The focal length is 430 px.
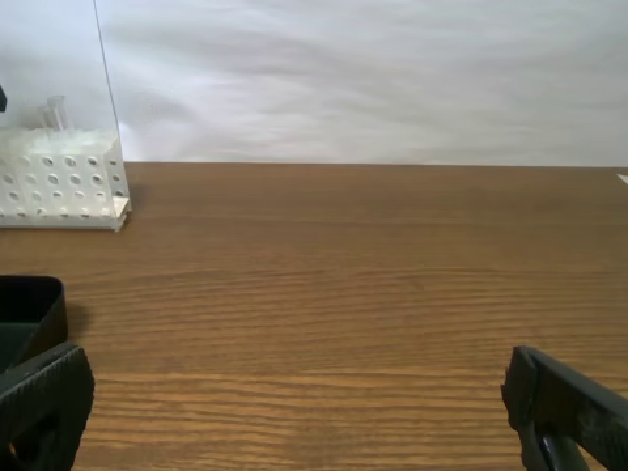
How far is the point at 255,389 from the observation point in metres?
0.292

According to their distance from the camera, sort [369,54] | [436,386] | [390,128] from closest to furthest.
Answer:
[436,386], [369,54], [390,128]

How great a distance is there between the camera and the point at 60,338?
0.307m

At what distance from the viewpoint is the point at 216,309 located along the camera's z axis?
0.357m

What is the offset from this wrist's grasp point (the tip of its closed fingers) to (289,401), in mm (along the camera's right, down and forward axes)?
(-13, 80, 187)

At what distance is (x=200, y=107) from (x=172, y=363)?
0.387 m

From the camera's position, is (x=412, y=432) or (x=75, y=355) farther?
(x=412, y=432)

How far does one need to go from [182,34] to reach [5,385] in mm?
549

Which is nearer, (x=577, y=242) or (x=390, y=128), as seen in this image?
(x=577, y=242)

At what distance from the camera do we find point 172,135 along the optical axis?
59.9 centimetres

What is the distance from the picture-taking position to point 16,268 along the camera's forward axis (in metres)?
0.391

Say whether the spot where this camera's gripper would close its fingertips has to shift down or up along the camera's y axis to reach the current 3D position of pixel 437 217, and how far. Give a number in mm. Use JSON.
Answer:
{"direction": "up", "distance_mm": 52}

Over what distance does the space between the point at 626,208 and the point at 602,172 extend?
12.4cm

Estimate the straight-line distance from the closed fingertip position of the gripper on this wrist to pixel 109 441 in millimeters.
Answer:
218

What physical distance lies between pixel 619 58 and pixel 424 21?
10.66 inches

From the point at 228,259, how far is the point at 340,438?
0.210 m

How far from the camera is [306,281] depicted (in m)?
0.397

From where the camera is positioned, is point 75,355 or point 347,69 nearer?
point 75,355

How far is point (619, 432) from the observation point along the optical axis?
0.067 meters

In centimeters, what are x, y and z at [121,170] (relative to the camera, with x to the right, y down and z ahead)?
(-19.5, -6.5, 42.3)

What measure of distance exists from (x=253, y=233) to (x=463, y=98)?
0.356m

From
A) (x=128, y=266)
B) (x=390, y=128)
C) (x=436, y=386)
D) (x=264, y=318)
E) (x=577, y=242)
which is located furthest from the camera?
(x=390, y=128)

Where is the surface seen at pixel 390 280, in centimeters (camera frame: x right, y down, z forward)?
(7.1, 4.2, 40.4)

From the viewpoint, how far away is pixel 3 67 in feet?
1.759

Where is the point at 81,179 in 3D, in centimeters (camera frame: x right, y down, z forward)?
(-22.9, -5.5, 41.1)

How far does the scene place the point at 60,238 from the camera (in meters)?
0.435

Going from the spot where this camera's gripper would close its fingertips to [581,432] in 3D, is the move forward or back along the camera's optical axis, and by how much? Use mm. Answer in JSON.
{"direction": "back", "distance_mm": 26}
